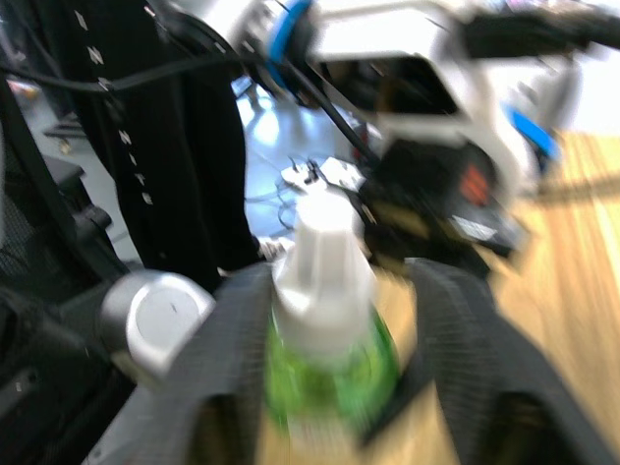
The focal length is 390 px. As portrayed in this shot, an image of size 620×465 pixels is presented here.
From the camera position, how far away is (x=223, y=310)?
7.4 centimetres

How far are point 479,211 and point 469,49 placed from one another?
5.0 cm

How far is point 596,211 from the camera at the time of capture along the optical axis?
0.367 m

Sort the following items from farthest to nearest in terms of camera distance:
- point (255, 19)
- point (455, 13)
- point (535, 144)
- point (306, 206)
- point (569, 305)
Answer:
point (569, 305), point (255, 19), point (535, 144), point (455, 13), point (306, 206)

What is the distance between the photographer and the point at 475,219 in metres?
0.124

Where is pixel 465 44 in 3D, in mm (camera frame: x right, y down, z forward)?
(46, -55, 113)

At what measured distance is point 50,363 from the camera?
274 mm

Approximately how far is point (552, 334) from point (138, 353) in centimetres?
31.1

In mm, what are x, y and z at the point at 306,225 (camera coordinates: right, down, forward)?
(-1, -1, 83)

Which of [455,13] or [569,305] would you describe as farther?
[569,305]

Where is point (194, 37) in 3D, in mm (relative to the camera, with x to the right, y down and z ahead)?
(-77, -130, 254)

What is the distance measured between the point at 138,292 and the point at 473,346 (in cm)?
30.4

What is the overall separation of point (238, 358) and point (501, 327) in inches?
1.85

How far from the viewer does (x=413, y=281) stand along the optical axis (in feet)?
0.311

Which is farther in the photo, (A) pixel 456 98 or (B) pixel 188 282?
(B) pixel 188 282

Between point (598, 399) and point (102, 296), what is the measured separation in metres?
0.381

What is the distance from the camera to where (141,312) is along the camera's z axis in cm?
30.9

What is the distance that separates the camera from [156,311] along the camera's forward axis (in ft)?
1.042

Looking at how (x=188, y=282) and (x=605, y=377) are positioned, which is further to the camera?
(x=188, y=282)

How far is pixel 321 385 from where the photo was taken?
0.102 meters

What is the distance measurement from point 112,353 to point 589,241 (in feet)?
1.382

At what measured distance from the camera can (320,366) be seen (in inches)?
3.89

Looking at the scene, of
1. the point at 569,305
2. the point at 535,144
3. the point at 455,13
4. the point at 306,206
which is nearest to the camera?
the point at 306,206
